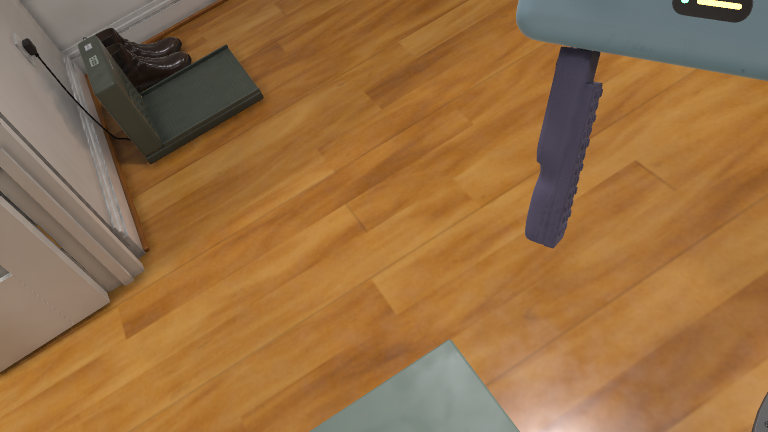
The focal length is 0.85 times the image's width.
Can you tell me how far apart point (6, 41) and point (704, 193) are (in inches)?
72.49

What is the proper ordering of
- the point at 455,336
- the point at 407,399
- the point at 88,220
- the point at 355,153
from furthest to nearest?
the point at 355,153
the point at 88,220
the point at 455,336
the point at 407,399

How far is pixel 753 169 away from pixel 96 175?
1.693 metres

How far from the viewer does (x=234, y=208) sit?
182.5 centimetres

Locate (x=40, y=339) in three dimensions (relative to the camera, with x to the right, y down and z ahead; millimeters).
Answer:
(-881, 317, 1680)

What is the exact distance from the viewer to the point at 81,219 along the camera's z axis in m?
1.593

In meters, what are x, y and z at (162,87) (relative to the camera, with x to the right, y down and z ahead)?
(-0.779, -0.452, 2.304)

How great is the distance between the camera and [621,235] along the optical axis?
4.590 feet

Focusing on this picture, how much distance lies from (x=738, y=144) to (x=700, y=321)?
1.537ft

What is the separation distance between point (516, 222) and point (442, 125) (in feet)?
1.358

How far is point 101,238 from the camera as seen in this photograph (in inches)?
64.96

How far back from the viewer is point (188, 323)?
1604mm

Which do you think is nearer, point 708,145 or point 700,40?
point 700,40

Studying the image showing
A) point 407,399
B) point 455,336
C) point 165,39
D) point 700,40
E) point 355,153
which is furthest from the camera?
point 165,39

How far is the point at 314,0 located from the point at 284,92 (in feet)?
1.716

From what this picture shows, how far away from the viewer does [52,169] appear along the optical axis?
154.6 centimetres

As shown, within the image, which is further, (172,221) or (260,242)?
(172,221)

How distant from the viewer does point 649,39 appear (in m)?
0.180

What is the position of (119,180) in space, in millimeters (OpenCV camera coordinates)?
(-826, -111, 2046)

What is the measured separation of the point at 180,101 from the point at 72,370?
0.973 m

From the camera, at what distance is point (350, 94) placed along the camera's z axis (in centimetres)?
200.3

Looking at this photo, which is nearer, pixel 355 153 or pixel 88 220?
pixel 88 220

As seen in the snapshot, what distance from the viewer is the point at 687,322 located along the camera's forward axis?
4.051ft
